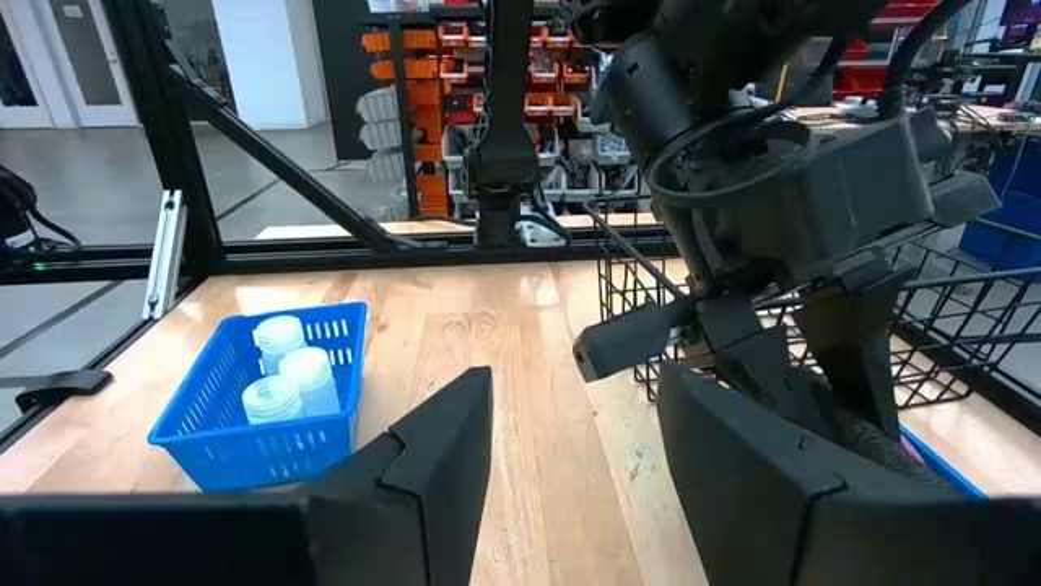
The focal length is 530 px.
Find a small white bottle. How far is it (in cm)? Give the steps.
Pixel: (280, 331)
Edges: (260, 349), (302, 337)
Apparent size = √((302 − 260)² + (349 − 337)²) = 44 px
Actual size ≈ 3.0 cm
Distance from the camera = focal length × actual size / apparent size = 530 × 3.0 / 44 = 36.1 cm
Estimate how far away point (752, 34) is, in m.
0.18
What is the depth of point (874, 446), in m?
0.21
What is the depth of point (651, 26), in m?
0.22
